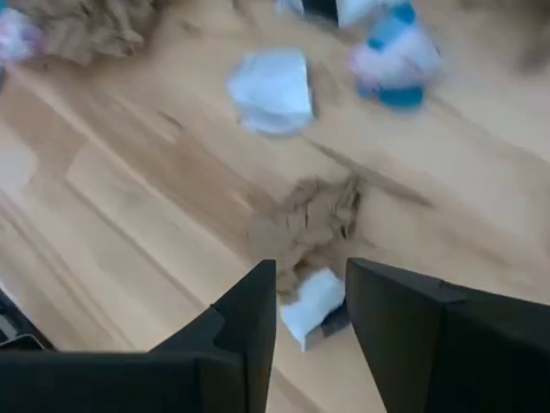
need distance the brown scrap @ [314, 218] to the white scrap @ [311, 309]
Roughly 2.7 inches in a straight line.
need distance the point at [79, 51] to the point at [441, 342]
Roughly 13.5 inches in a straight line.
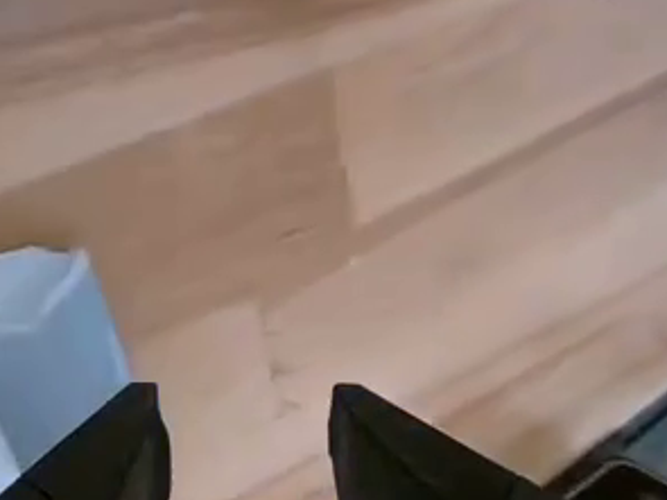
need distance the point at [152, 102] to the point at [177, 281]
Roughly 1.6 inches in a straight line.
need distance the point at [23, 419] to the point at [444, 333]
Roughly 5.4 inches in a straight line.
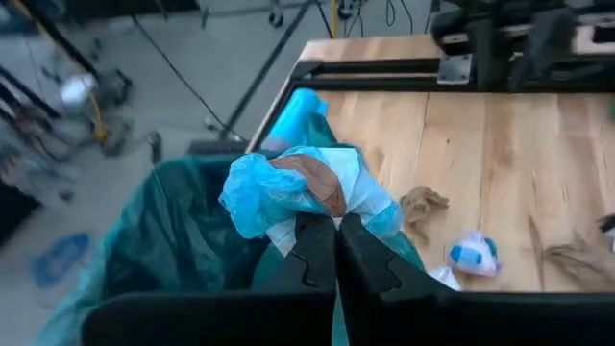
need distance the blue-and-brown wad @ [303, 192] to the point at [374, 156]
Roughly 16.6 inches in a straight line.
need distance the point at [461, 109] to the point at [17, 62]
Roughly 145.2 inches in a straight line.
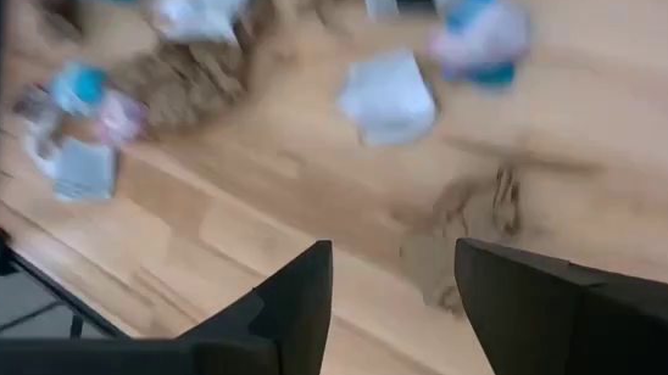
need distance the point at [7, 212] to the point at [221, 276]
Roughly 13.3 inches in a straight line.
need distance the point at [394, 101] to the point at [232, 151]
Roughly 6.1 inches in a straight line.
